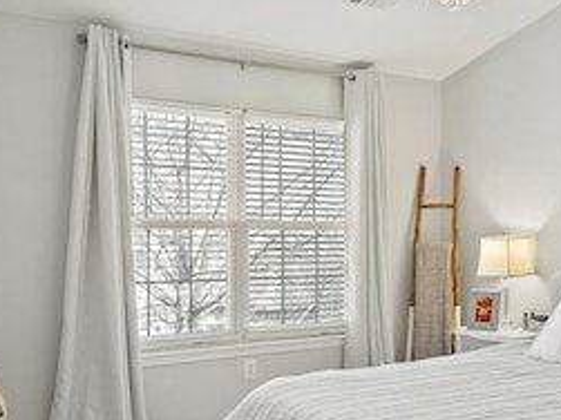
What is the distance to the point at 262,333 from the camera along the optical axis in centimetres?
465

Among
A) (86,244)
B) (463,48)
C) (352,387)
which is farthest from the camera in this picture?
(463,48)

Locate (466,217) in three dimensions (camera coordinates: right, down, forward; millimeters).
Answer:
(1318, 57, 5037)

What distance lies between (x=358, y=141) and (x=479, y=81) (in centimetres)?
96

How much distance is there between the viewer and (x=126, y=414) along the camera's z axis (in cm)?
397

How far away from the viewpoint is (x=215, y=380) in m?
4.48

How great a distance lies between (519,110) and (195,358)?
2560 mm

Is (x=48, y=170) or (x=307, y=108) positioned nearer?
(x=48, y=170)

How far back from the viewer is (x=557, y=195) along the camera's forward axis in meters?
4.32

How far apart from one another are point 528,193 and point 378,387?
7.15ft

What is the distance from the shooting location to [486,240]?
4.47 m

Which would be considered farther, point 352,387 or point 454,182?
point 454,182

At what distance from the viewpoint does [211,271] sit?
4541 mm

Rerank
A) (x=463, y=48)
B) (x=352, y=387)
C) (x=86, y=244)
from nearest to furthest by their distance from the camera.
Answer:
(x=352, y=387), (x=86, y=244), (x=463, y=48)

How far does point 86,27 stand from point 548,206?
2.89m

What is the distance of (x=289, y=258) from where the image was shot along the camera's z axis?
4768 millimetres

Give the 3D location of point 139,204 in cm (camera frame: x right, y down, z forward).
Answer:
(-80, -3, 433)

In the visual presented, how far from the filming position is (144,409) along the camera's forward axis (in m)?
4.10

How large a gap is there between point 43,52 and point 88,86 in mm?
310

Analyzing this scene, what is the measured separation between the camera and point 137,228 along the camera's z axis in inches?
170

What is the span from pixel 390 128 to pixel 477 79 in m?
0.69

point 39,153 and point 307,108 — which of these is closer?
point 39,153

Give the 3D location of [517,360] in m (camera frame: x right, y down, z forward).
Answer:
(1.17, 0.75, 3.48)
